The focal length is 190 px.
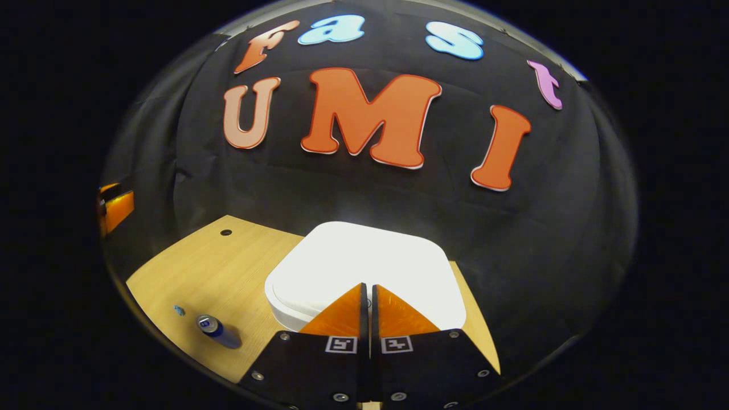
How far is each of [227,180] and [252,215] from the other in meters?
0.230

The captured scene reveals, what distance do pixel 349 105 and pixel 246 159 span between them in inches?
18.79

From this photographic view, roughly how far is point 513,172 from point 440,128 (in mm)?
281

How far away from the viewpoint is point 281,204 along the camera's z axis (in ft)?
2.183

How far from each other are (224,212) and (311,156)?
595 mm

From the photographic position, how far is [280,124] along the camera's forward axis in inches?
20.08

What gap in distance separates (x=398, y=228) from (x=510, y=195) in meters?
0.411

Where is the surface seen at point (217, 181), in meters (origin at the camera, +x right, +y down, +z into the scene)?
(-0.697, -0.148, 0.638)

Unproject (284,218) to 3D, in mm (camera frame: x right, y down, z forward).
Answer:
(-333, 43, 697)

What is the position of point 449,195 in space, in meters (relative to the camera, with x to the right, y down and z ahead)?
(0.255, -0.049, 0.511)

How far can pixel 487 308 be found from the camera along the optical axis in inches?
23.32

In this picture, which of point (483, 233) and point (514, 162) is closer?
point (514, 162)

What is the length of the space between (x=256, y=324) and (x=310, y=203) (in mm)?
483

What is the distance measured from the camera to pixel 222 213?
71.4 cm

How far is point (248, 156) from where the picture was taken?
0.592 m

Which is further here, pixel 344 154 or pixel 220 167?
pixel 220 167

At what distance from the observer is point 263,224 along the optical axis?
0.744 meters

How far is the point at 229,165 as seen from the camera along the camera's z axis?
62.8 centimetres

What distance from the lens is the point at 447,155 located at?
0.457 meters

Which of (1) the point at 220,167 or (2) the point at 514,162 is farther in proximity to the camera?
(1) the point at 220,167

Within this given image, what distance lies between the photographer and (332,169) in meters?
0.554
